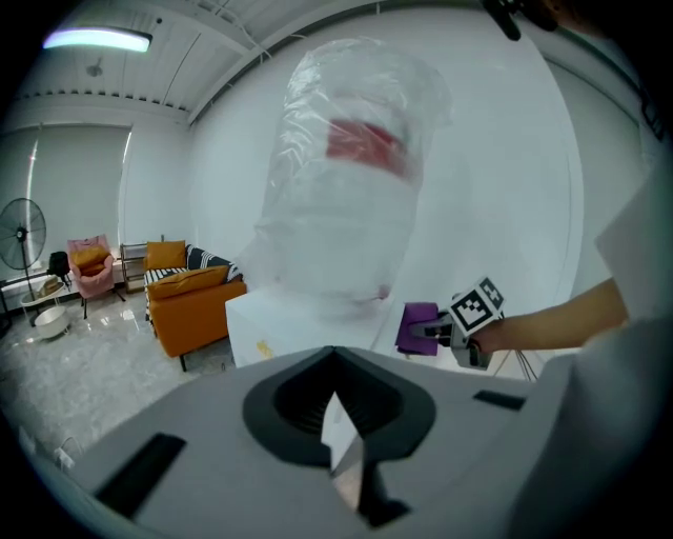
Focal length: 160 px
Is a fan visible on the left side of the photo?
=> Yes, it is.
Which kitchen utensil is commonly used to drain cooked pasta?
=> A colander
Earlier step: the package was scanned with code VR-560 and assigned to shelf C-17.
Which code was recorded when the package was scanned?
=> VR-560
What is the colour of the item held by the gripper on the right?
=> The item held by the gripper is purple.
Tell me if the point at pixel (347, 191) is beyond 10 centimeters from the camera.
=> yes
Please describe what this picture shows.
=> A wide-angle view of a bright room shows a large object wrapped in clear plastic on a white surface, an arm with a gripper device holding a purple item, and seating and a fan in the background.
